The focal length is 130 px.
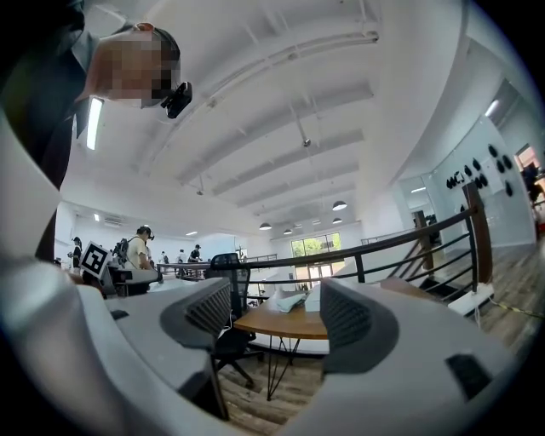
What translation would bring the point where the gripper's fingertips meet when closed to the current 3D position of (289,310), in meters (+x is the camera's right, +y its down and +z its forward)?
(0.107, 0.506, 0.530)

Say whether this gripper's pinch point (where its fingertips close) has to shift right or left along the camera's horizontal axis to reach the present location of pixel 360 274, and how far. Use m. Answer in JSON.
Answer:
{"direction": "right", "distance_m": 0.789}

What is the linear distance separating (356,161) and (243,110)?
4.125 metres

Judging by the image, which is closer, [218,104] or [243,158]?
[218,104]

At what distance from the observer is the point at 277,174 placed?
14.670 ft

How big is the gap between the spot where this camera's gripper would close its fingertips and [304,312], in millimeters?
727

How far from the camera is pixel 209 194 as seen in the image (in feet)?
16.035

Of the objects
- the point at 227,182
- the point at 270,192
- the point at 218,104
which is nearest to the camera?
the point at 218,104

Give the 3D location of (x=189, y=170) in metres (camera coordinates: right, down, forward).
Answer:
(-2.512, -1.323, 3.408)

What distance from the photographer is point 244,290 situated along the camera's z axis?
115.8 cm

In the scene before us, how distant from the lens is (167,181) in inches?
132.65

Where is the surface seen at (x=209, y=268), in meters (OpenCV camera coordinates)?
(-0.686, 0.606, 1.276)

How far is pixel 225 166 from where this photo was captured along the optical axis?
3.747 metres

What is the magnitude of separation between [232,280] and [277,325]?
84.8 centimetres

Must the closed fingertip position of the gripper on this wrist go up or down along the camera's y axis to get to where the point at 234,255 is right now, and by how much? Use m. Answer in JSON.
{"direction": "down", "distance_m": 0.398}

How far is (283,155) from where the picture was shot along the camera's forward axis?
3.680 metres

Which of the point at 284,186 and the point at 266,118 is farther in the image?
the point at 284,186

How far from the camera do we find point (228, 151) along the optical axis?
2914 mm

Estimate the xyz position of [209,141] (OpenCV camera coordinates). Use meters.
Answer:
(-1.496, -1.725, 2.639)

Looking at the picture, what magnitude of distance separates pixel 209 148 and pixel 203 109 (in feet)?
3.988

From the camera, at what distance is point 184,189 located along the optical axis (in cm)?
402.4

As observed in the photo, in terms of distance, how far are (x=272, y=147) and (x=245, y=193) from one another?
107.48 inches

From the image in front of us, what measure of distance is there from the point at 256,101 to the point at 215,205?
4.560 metres

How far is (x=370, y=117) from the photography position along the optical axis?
2153mm

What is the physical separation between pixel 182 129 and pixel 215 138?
789 mm

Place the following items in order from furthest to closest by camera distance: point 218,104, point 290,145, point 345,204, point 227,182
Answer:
1. point 227,182
2. point 345,204
3. point 290,145
4. point 218,104

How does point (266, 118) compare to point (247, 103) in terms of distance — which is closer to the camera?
point (247, 103)
